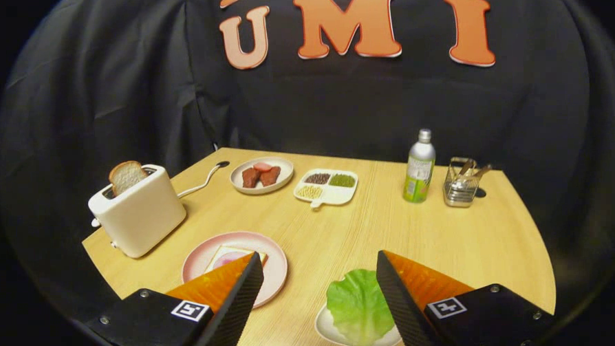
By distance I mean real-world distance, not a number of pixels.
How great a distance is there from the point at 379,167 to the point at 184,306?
0.703 m

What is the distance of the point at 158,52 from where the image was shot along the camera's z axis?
85.6cm

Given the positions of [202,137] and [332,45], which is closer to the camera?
[332,45]

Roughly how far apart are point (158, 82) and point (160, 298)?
1292 mm

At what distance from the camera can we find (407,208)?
1.611 ft

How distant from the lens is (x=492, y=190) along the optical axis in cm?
47.0

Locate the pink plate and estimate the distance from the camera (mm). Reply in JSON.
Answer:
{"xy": [280, 264], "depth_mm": 365}

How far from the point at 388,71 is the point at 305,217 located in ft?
1.895

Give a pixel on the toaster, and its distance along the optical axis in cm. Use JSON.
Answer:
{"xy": [139, 214], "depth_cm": 37.9}

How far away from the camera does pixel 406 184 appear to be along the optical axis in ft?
1.637

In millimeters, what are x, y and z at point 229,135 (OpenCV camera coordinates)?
(-441, -239, 1201)

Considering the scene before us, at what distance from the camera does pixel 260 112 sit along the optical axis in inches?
39.52

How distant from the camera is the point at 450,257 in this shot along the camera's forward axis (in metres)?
0.334

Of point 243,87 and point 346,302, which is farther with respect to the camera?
point 243,87

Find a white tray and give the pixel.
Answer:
(329,328)

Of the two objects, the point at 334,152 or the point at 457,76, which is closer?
the point at 457,76

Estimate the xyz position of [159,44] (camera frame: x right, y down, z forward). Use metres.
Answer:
(-0.839, -0.792, 0.836)

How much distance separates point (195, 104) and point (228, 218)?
2.940 feet

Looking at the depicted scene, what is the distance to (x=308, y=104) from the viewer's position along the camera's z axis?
33.44 inches

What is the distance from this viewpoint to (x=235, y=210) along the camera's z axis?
1.866 feet

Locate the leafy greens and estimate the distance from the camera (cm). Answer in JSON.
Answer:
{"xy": [359, 307], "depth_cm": 26.1}
